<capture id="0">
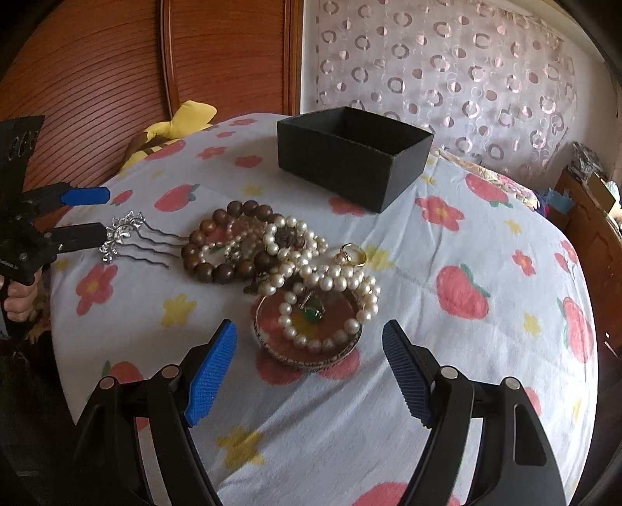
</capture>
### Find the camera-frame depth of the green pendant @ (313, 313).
About 129mm from the camera.

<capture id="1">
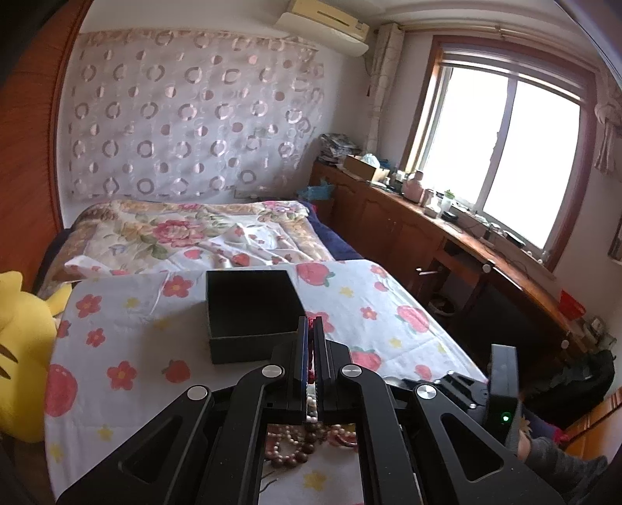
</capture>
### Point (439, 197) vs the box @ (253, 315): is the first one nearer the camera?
no

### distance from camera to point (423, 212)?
Maybe 1477mm.

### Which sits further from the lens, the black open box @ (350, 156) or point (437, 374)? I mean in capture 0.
That would be the black open box @ (350, 156).

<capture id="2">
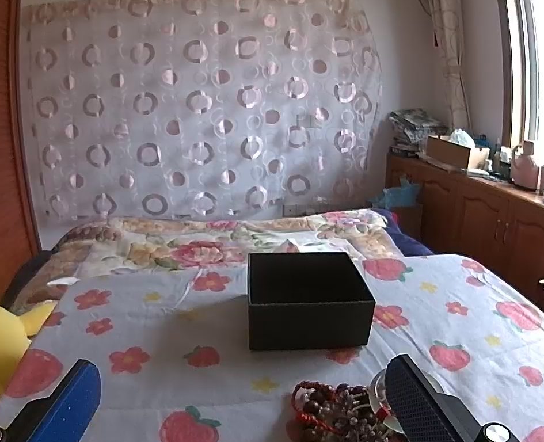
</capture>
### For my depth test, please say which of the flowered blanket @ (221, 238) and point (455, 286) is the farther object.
That would be the flowered blanket @ (221, 238).

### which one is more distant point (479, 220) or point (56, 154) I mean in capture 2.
Point (56, 154) is deeper.

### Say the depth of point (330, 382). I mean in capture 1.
Depth: 77mm.

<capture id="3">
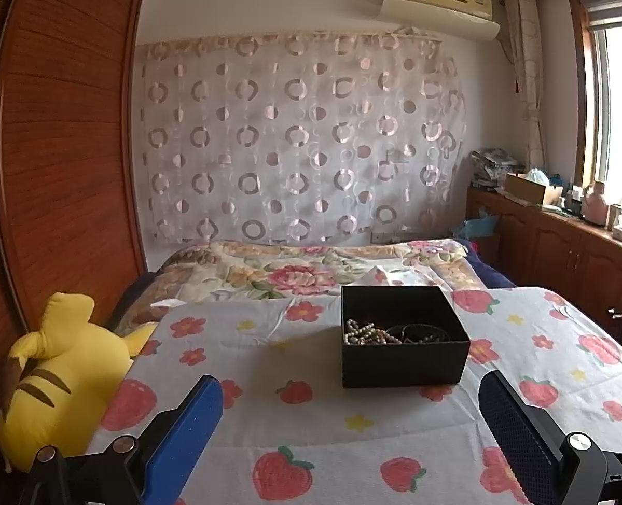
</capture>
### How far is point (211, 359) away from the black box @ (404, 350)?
Looks like 225mm.

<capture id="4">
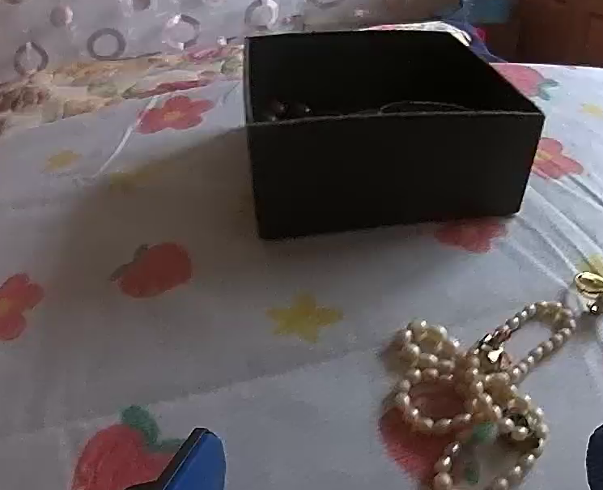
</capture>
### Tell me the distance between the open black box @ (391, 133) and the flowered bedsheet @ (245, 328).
My estimate is 94mm.

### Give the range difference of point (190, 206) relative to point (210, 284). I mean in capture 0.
Depth difference is 59mm.

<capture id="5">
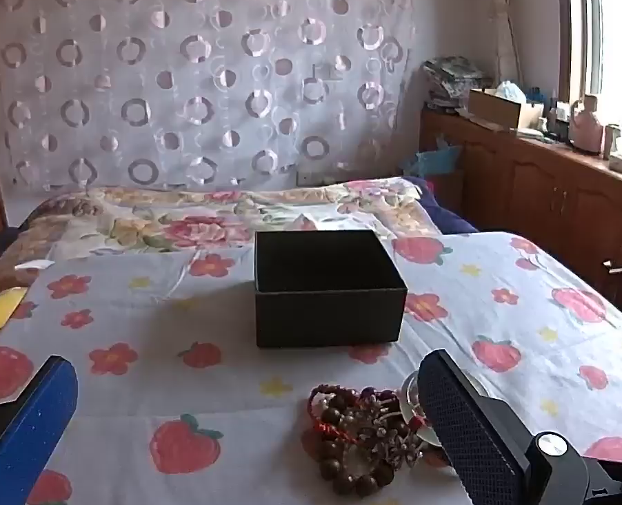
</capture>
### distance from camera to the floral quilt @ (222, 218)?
Estimated at 1336mm.

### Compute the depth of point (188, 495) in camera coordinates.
Point (188, 495) sits about 225mm away.

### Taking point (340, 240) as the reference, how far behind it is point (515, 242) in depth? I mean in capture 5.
Point (515, 242) is 129mm farther back.

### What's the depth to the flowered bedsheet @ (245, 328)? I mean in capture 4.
Maybe 184mm.

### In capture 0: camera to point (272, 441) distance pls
90mm from the camera.

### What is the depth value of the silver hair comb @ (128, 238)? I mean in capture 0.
I'd estimate 180mm.

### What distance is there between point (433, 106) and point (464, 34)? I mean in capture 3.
My estimate is 703mm.

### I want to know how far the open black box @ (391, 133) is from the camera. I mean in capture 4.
That's 193mm.

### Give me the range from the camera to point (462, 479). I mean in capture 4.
Estimated at 130mm.

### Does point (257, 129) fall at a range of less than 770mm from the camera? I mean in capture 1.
no

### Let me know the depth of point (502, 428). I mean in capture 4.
About 134mm.

